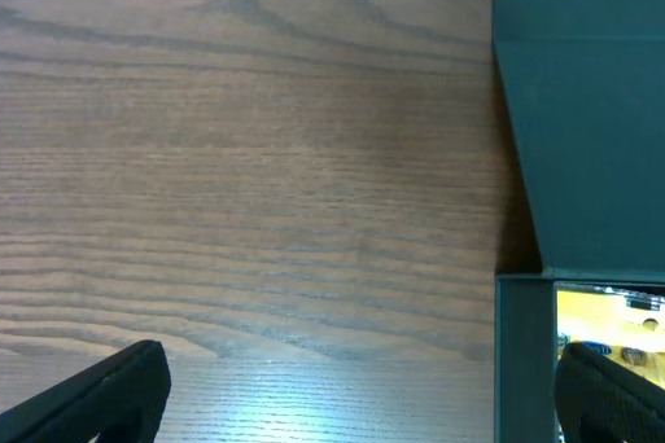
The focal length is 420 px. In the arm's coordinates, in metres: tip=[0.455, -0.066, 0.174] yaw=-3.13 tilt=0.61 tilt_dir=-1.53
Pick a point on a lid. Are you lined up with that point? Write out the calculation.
Lid: at (641, 150)
Spot straight below the gripper: (360, 309)
Error right in the image ~ 0.157 m
Error up in the image ~ 0.092 m
Image right, in the arm's axes = (cos(yaw), sin(yaw)) = (cos(-3.13), sin(-3.13)) = (-1.000, -0.012)
Image up, in the arm's axes = (-sin(yaw), cos(yaw)) = (0.012, -1.000)
Move = error right * image right + error up * image up = 0.157 * (-1.000, -0.012) + 0.092 * (0.012, -1.000) = (-0.156, -0.094) m
Goal = tip + move = (0.455, -0.066) + (-0.156, -0.094) = (0.299, -0.160) m
Length of the move = sqrt((-0.156)**2 + (-0.094)**2) = 0.182 m
Lined up (within 0.02 m)? 0.182 >= 0.02, so no
